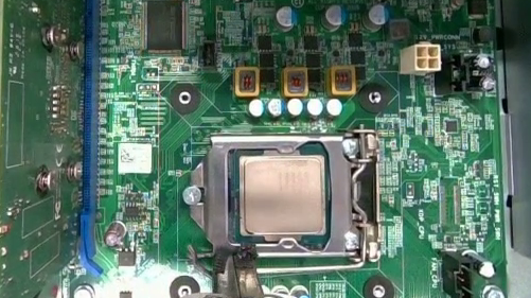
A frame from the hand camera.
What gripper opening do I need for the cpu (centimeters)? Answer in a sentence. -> The cpu is approximately 3.2 cm in width.
